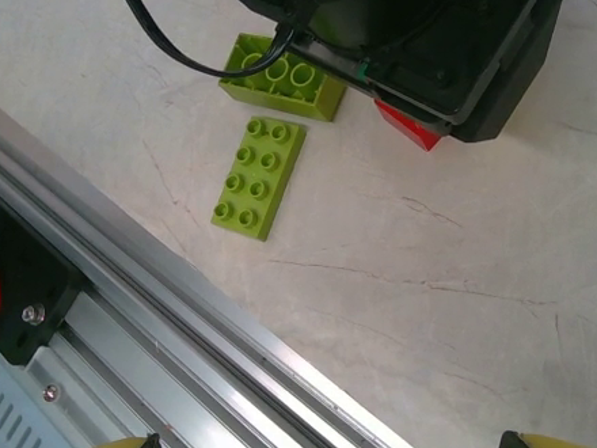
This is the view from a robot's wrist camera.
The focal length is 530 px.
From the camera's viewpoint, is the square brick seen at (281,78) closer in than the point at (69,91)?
yes
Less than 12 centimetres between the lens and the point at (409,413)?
no
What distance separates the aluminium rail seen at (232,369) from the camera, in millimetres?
275
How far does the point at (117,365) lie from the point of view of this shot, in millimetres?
303
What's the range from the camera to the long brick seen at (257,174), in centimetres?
28.6
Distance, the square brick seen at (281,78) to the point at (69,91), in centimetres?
18.3
